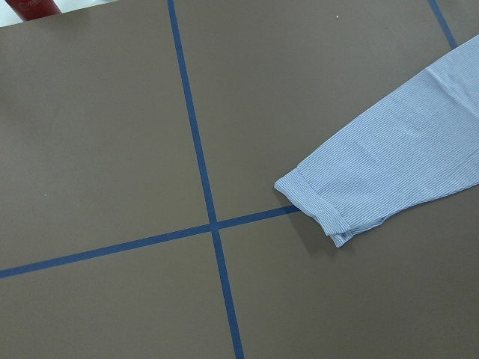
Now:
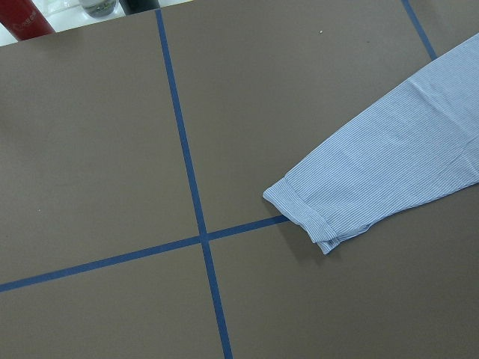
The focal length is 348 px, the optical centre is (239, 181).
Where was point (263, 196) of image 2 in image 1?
[275, 186]
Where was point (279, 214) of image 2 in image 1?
[291, 204]
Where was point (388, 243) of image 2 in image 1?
[402, 237]
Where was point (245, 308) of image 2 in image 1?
[254, 300]
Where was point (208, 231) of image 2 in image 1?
[218, 220]
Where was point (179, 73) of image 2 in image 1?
[190, 57]
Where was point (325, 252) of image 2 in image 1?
[338, 245]
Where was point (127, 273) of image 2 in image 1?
[134, 261]
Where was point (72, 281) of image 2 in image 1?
[78, 268]
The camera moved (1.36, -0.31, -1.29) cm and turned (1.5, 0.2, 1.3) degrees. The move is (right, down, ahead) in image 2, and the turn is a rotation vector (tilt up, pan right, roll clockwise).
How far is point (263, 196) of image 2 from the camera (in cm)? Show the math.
Match in image 1: (275, 186)
Lens distortion: small
Without the rotation = (275, 186) rotated by (-1.5, -0.2, -1.3) degrees = (274, 194)
Disparity in x = 274 - 263 = 11 px
Pixels from centre = 274 - 239 = 35 px
Depth = (focal length · move right - pixels from centre · move ahead) / disparity = (348 · 1.36 - 35 · (-1.29)) / 11 = (473.28 - (-45.15)) / 11 = 518.43 / 11 = 47.1 cm
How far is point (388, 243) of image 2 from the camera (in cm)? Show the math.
Match in image 1: (402, 237)
Lens distortion: small
Without the rotation = (402, 237) rotated by (-1.5, -0.2, -1.3) degrees = (403, 243)
Disparity in x = 403 - 388 = 15 px
Pixels from centre = 403 - 239 = 164 px
Depth = (focal length · move right - pixels from centre · move ahead) / disparity = (348 · 1.36 - 164 · (-1.29)) / 15 = (473.28 - (-211.56)) / 15 = 684.84 / 15 = 45.7 cm
